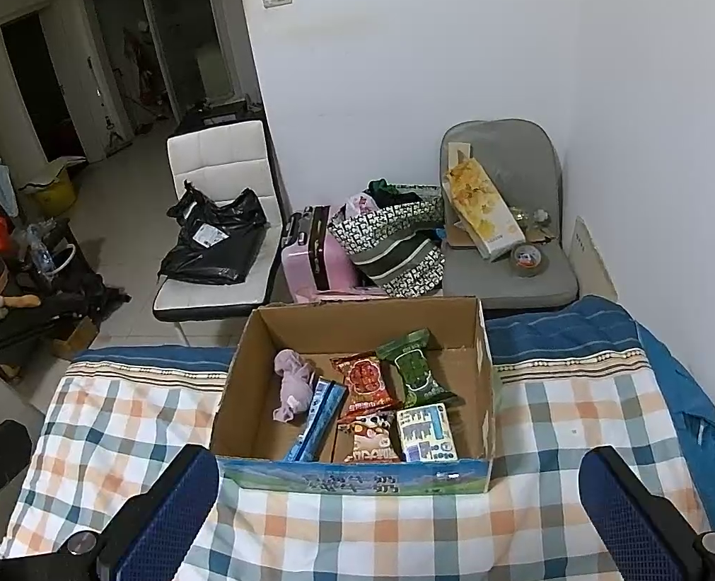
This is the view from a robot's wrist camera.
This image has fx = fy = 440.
Tell me which of pixel (86,78) and the snacks at (365,385) is more distant from the lens.
[A] the snacks at (365,385) [B] pixel (86,78)
[B]
Tell me if the box at (247,367) is farther away than pixel (555,229).
[A] No [B] Yes
[A]
Depth of pixel (158,179) minus depth of pixel (171,290)?
[A] 4.12 m [B] 19.44 m [C] 8.95 m [D] 1.90 m
[D]
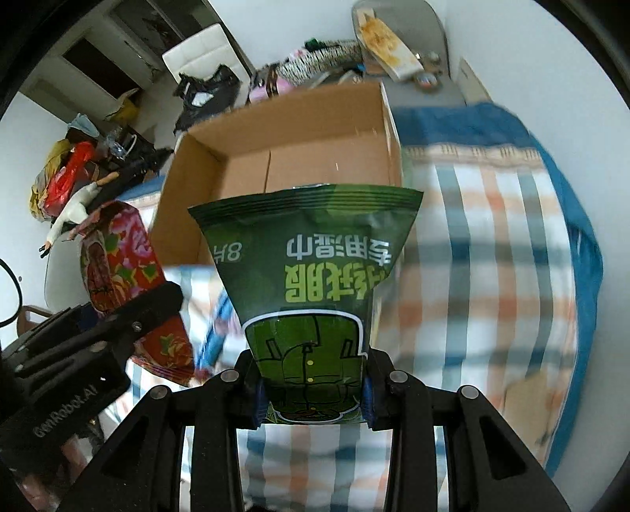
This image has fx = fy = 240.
Tell me which of pixel (473,361) and the green wipes packet at (315,284) is more distant from the lens.
[A] pixel (473,361) [B] the green wipes packet at (315,284)
[A]
Tell me if pixel (225,181) is farther away than pixel (499,241).
[A] No [B] Yes
[B]
Depth of pixel (169,89) minus depth of pixel (259,281)?
[A] 2.15 m [B] 7.97 m [C] 3.33 m [D] 5.15 m
[A]
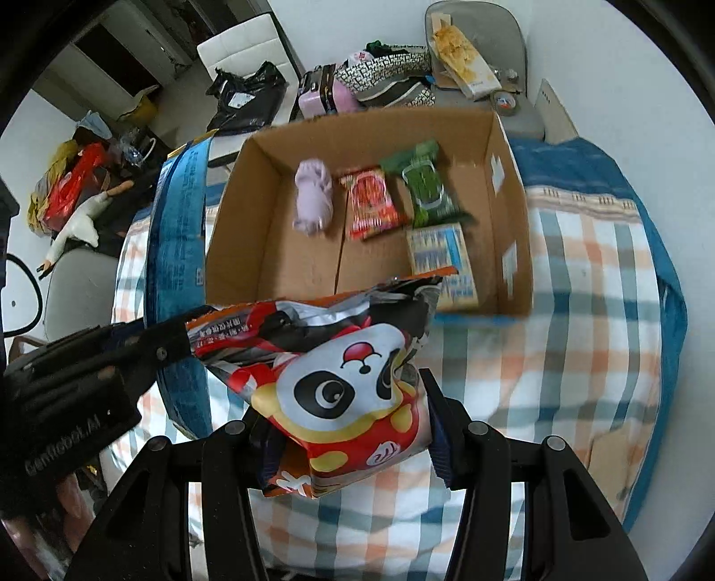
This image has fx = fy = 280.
Tell me which of the panda snack bag at (340,385) and pixel (540,423) is more distant from the lens.
[A] the panda snack bag at (340,385) [B] pixel (540,423)
[B]
Depth of pixel (470,204) minus depth of pixel (508,349)?
[A] 0.03 m [B] 0.05 m [C] 0.08 m
[B]
